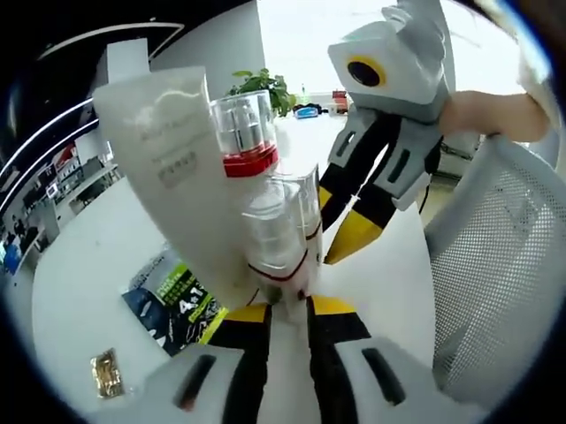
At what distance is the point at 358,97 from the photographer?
0.122 meters

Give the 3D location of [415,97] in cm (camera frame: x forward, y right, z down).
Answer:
(7.7, 7.8, -6.9)

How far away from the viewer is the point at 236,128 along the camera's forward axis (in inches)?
3.91

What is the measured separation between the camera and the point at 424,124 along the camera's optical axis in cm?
9.3

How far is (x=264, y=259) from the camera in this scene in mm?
89

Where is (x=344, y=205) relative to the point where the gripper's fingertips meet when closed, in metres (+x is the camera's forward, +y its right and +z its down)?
(0.033, 0.052, -0.056)

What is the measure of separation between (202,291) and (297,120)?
102.4 centimetres

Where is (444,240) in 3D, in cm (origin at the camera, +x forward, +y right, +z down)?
(16.3, 18.9, 3.5)

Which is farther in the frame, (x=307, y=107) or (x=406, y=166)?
(x=307, y=107)

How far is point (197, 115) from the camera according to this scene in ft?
0.239

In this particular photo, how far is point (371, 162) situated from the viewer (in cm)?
15.0

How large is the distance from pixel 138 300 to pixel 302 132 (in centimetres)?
73.9

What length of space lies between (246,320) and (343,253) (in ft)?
0.256

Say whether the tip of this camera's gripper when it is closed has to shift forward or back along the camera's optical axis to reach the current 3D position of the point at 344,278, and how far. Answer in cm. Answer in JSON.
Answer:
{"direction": "forward", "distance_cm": 4.8}

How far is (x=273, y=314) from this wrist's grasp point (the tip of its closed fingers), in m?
0.050

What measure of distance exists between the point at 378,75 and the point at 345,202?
0.348ft

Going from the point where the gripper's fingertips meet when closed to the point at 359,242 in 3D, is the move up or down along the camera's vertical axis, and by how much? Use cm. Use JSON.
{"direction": "up", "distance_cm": 3.0}

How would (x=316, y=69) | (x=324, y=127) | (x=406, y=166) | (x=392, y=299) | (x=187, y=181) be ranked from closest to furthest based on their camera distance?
(x=187, y=181) < (x=406, y=166) < (x=392, y=299) < (x=324, y=127) < (x=316, y=69)

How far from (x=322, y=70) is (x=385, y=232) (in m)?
2.324

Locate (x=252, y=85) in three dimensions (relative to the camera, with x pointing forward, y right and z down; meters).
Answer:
(0.731, -0.164, -0.600)

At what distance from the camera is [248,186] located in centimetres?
10.7

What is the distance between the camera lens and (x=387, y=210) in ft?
0.354

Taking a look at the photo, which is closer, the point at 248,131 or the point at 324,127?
the point at 248,131

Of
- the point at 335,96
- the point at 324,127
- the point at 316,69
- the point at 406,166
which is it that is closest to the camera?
the point at 406,166

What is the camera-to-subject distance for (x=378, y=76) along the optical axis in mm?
83

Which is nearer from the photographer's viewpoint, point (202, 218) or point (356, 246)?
point (202, 218)

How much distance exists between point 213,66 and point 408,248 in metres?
2.994
